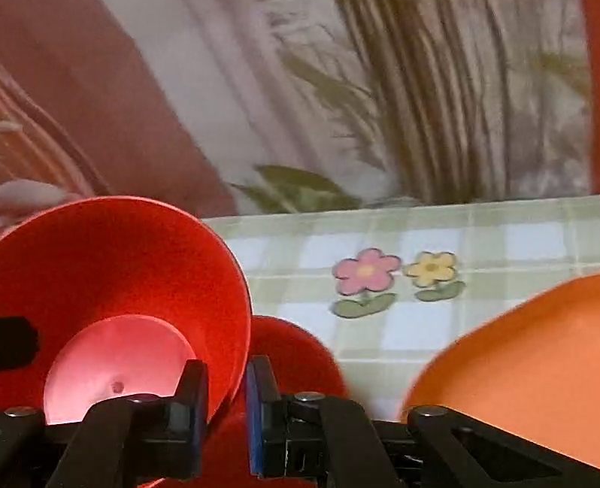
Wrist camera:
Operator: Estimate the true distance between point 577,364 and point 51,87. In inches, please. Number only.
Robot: 15.8
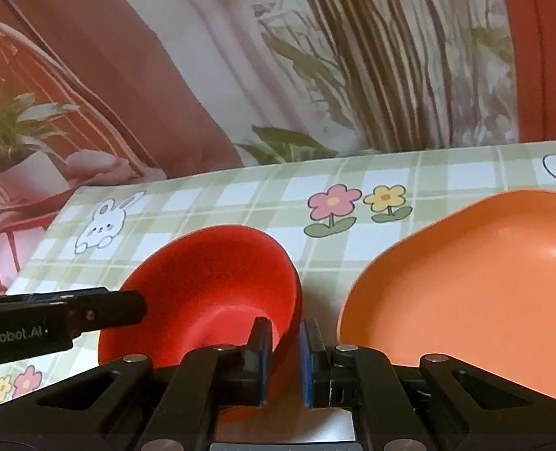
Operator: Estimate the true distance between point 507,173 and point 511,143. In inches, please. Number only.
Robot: 3.0
